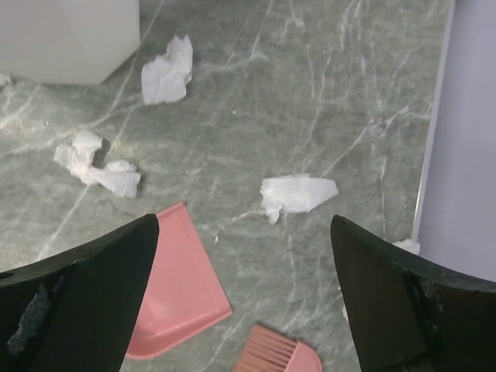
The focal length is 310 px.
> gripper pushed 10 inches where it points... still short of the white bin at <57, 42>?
no
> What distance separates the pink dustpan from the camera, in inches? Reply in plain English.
From the viewpoint of this photo, the pink dustpan is 14 inches away.
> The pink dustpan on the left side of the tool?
yes
